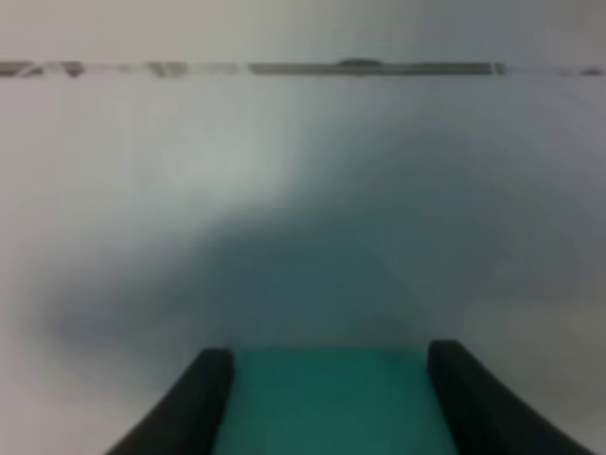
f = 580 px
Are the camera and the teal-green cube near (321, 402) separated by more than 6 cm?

Yes.

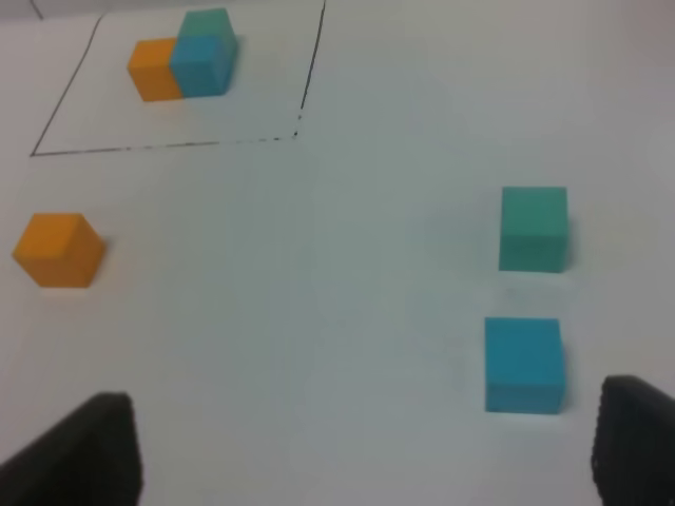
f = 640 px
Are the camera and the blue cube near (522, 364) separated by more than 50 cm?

No.

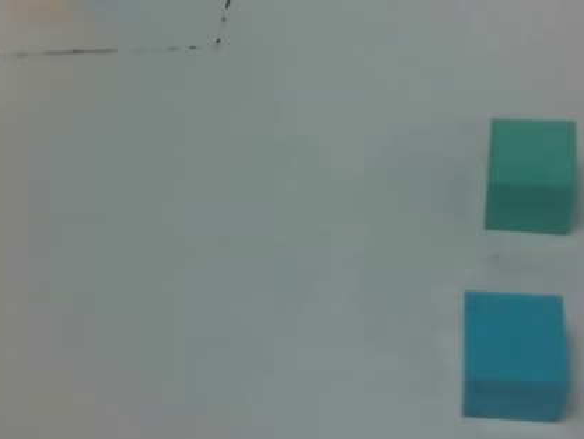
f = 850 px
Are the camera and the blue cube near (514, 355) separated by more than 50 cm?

No.

